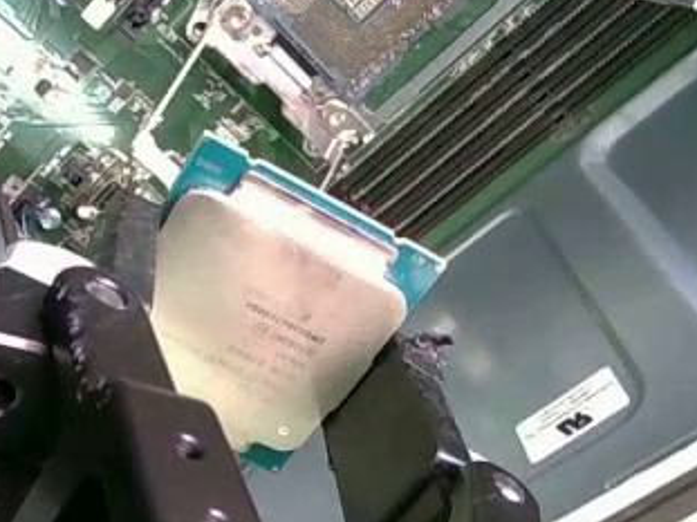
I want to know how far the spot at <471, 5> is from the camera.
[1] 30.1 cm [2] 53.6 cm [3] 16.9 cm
1
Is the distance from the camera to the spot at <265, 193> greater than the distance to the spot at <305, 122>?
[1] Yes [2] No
2
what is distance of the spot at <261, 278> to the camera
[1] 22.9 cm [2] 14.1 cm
2
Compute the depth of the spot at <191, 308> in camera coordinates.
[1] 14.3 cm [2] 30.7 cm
1
